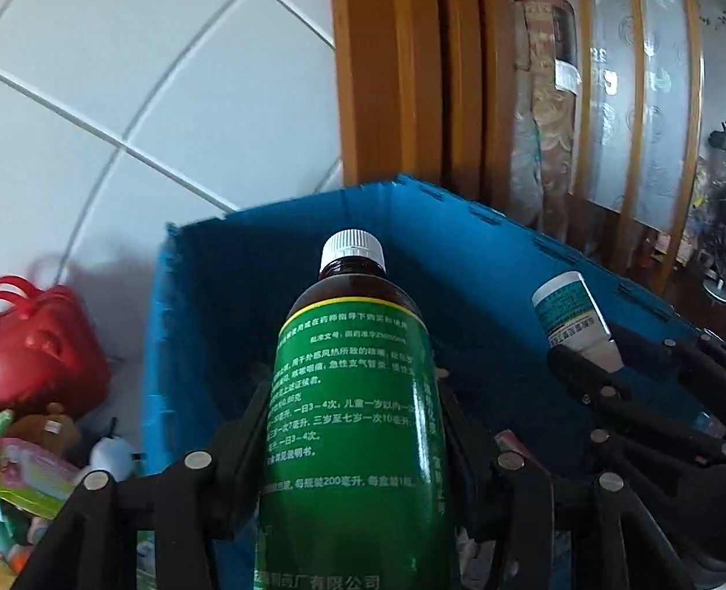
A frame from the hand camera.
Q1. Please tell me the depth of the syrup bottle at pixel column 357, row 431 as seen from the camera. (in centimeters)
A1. about 7.7 cm

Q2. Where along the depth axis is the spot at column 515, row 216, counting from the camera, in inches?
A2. about 37.8 in

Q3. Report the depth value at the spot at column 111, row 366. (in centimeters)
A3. about 60.9 cm

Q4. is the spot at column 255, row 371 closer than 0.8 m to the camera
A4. yes

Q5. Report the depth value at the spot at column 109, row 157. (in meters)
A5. about 0.486 m

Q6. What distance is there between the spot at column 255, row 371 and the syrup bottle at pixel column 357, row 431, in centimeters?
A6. about 50.7 cm

